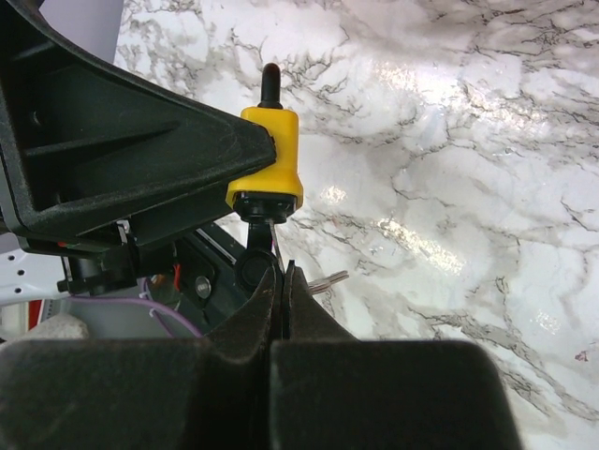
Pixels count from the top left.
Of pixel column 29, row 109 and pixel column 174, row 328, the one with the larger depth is pixel column 174, row 328.
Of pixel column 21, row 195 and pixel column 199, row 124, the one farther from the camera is pixel column 199, row 124.
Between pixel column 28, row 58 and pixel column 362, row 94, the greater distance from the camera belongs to pixel column 362, row 94.
